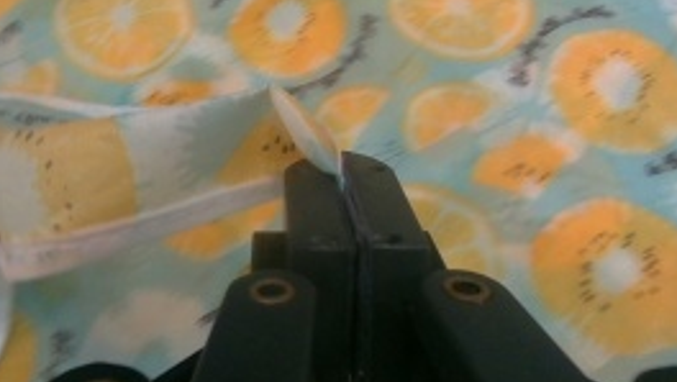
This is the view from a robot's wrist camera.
- closer one (the bag near (560, 55), pixel (234, 352)): Pixel (234, 352).
- foreground pick, pixel (493, 116) vs pixel (429, 270): Pixel (429, 270).
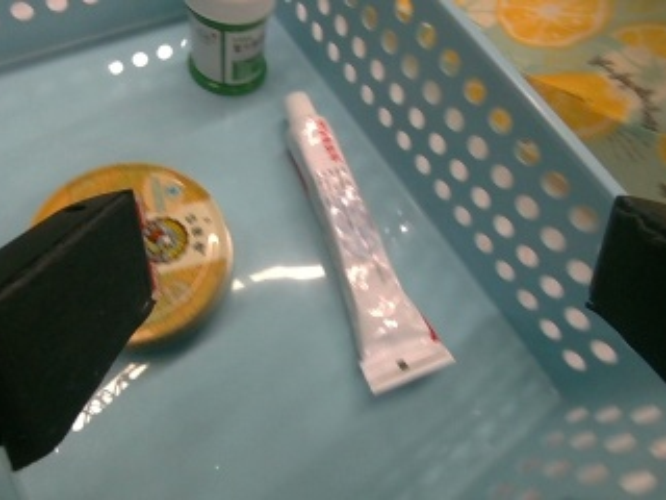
- closer one (the small green-labelled bottle near (229, 40), the round yellow tin near (184, 251)): The round yellow tin.
